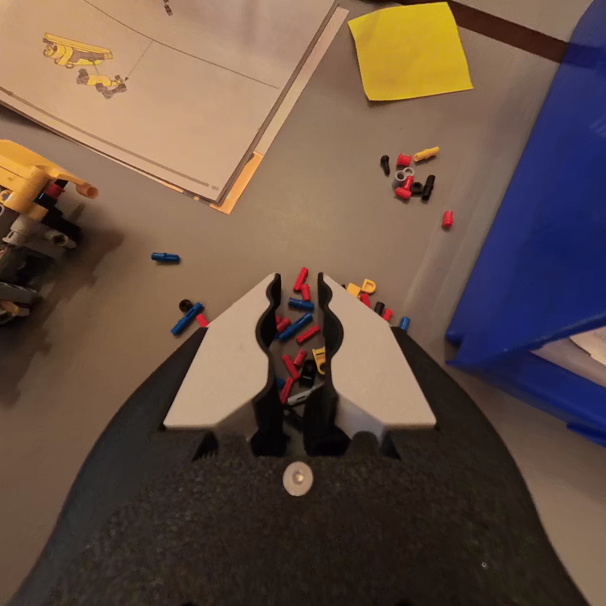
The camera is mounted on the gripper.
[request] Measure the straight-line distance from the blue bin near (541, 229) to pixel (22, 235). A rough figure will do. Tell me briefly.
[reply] Straight line: 24 cm.
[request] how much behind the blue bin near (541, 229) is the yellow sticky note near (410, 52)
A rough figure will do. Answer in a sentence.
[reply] The yellow sticky note near (410, 52) sits 8 cm further back.
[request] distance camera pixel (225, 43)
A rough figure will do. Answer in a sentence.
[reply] I'd say 19 cm.
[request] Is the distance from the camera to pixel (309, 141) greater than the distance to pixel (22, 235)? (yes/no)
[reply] Yes
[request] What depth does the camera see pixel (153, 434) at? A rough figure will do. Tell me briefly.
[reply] Roughly 6 cm.
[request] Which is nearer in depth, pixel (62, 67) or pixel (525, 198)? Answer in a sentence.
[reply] Pixel (525, 198) is closer.
